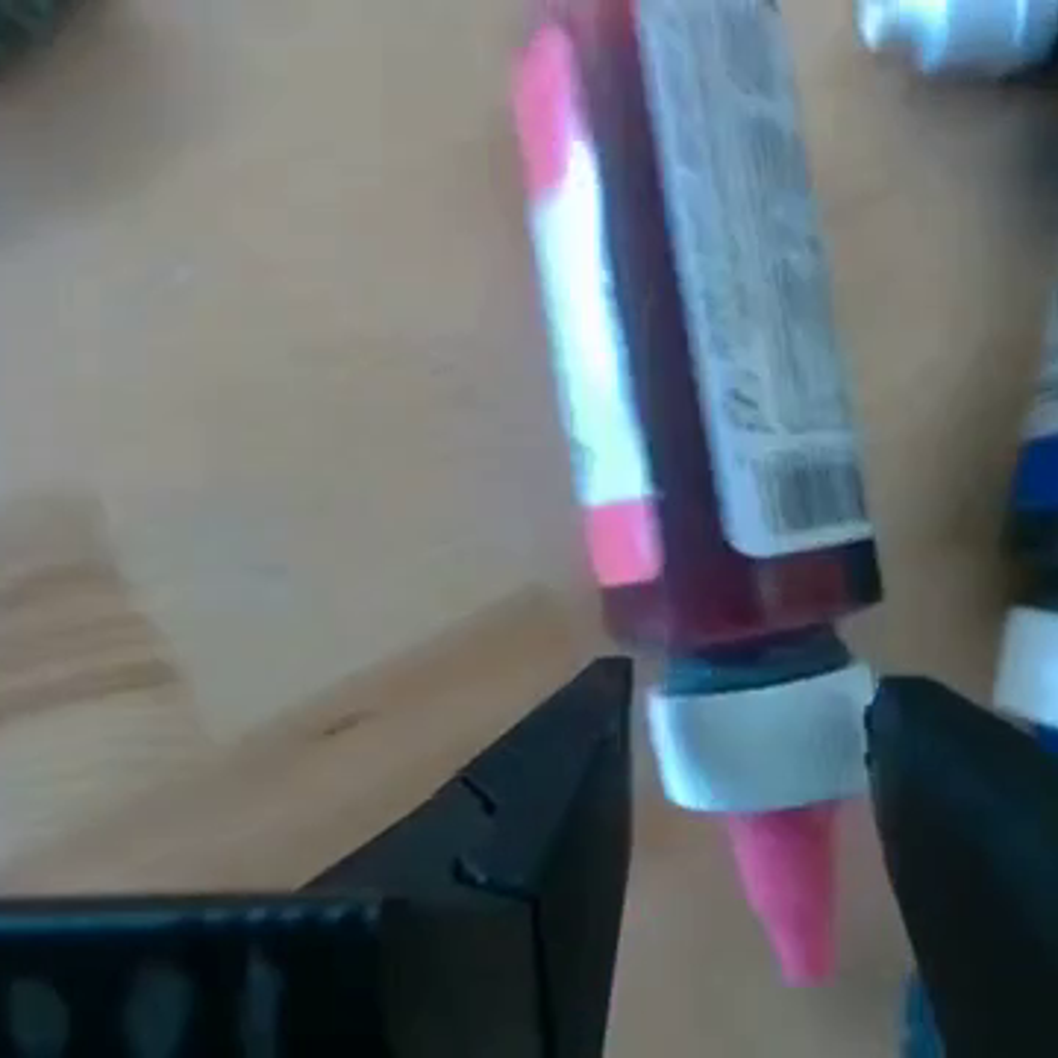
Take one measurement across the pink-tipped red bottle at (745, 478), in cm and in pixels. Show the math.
Physical size ≈ 3.4 cm
Edges: (582, 507), (860, 458)
Apparent size = √((860 − 582)² + (507 − 458)²) = 282 px
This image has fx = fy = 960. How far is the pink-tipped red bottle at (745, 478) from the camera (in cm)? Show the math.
Distance from the camera = focal length × physical size / apparent size = 960 × 3.4 / 282 = 11.6 cm
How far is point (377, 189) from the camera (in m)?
0.135
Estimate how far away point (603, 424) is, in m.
0.109
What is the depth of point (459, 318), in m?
0.136
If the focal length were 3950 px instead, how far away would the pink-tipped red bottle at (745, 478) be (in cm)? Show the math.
Distance from the camera = focal length × physical size / apparent size = 3950 × 3.4 / 282 = 47.6 cm
